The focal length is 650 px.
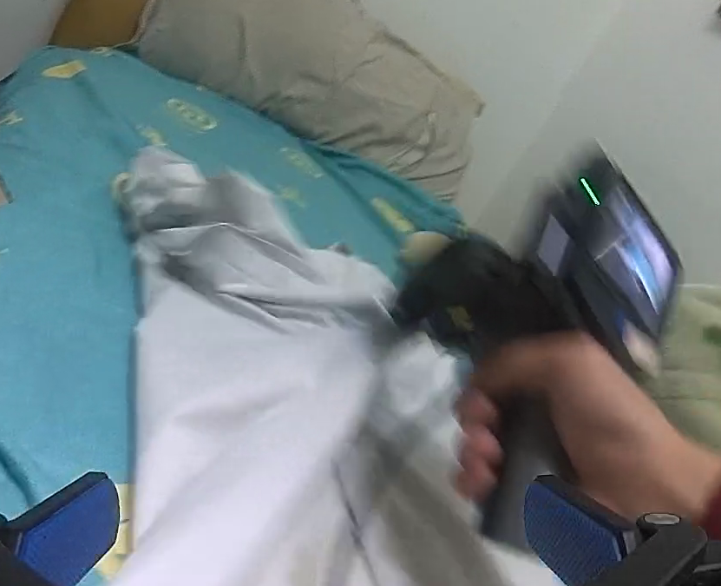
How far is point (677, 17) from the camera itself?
133.8cm

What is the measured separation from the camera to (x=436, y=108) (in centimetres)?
126.0

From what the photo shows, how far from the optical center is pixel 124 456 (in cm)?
30.0

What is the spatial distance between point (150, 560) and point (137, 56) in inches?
38.25

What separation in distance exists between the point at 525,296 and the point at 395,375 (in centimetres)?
20.7

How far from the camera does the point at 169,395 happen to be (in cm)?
34.0

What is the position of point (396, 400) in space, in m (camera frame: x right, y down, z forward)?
(0.028, 0.080, 0.481)

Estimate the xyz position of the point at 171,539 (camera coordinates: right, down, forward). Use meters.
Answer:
(-0.084, 0.110, 0.267)

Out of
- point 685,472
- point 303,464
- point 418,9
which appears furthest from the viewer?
point 418,9

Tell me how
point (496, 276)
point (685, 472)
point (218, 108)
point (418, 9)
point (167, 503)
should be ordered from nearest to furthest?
point (685, 472) → point (167, 503) → point (496, 276) → point (218, 108) → point (418, 9)

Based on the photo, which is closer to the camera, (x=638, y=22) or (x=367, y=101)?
(x=367, y=101)

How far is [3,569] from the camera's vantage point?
0.240 feet

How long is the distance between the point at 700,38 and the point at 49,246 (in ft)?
4.696

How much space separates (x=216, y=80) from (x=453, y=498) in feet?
2.813

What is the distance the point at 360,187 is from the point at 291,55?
0.866 feet

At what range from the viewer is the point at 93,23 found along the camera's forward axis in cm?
99.1

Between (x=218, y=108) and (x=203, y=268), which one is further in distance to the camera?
(x=218, y=108)

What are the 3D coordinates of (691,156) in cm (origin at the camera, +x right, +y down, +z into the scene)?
(70.7, -29.5, 123.2)

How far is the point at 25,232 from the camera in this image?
0.418m

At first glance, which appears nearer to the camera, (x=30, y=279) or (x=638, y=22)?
(x=30, y=279)

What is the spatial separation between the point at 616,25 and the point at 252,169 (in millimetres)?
1171

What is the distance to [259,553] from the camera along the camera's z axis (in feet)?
0.945

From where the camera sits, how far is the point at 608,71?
4.857 ft
